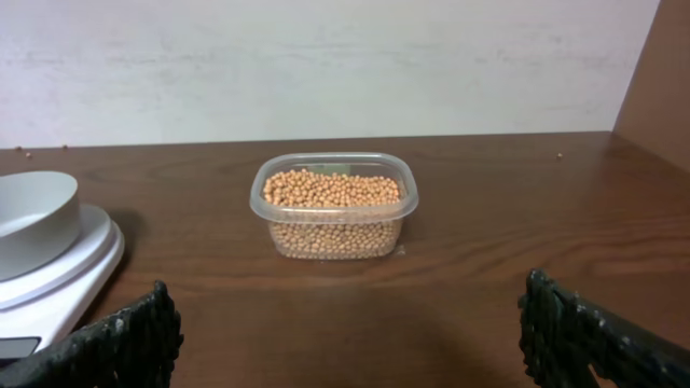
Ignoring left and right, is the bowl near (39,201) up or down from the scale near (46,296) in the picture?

up

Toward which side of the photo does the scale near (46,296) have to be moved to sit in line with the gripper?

right

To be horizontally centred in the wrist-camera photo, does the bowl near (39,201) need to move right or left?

right

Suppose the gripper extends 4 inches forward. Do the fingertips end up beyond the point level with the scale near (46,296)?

no

